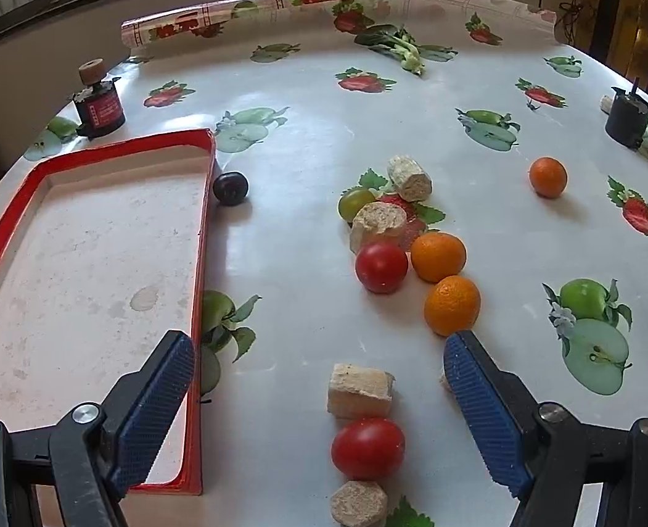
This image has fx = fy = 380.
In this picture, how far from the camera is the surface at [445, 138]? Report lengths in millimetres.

356 millimetres

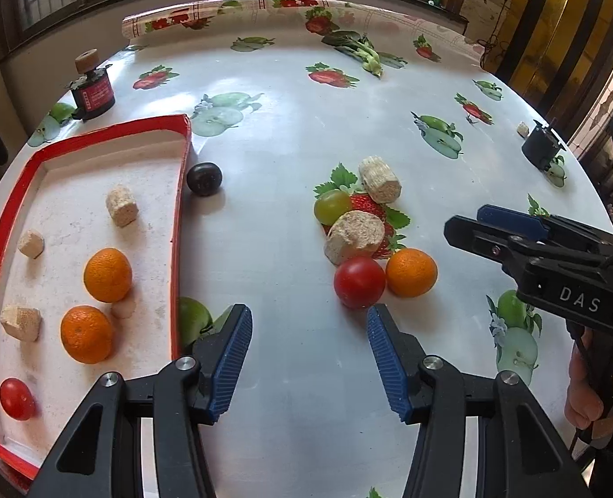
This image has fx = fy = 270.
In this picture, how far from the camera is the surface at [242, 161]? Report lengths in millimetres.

229 millimetres

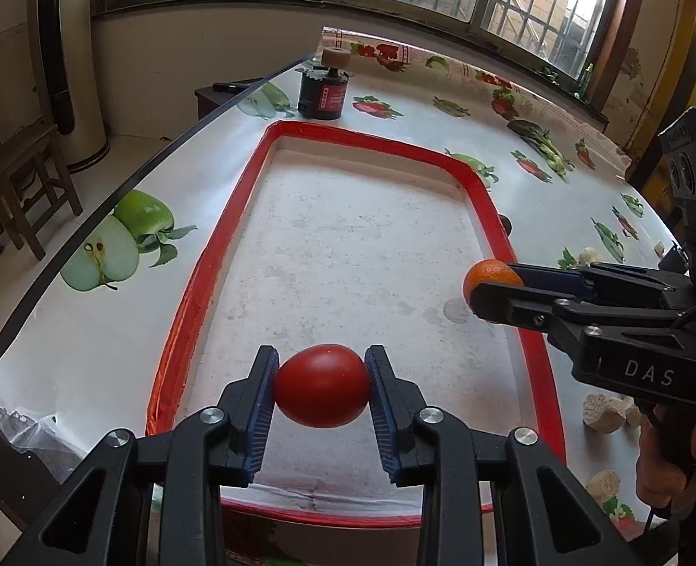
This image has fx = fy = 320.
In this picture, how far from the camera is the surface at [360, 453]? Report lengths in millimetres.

142 millimetres

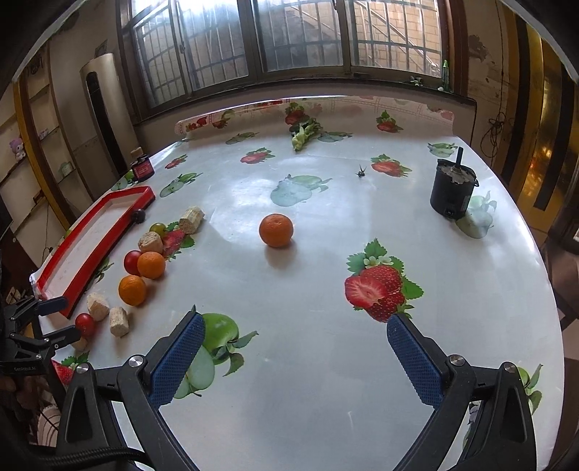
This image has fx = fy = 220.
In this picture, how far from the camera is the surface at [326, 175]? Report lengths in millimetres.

345 millimetres

